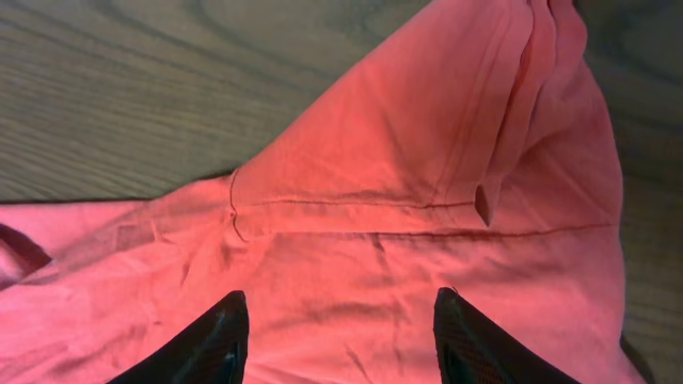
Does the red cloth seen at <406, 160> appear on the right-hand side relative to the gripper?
yep
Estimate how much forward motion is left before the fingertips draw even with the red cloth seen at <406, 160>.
I'd say 3.8 in.
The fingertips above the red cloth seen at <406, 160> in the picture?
Nope.
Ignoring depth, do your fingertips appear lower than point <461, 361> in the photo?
Nope.
